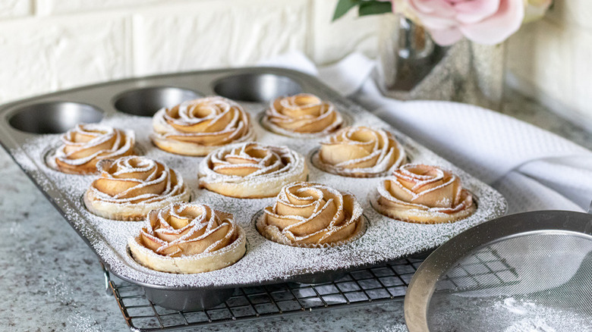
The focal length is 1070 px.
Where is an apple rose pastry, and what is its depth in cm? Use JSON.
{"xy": [188, 239], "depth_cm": 65.7}
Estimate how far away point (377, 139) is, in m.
0.81
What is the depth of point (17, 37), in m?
0.96
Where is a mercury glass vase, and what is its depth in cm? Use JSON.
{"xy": [437, 67], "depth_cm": 96.0}
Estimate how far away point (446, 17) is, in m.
0.86
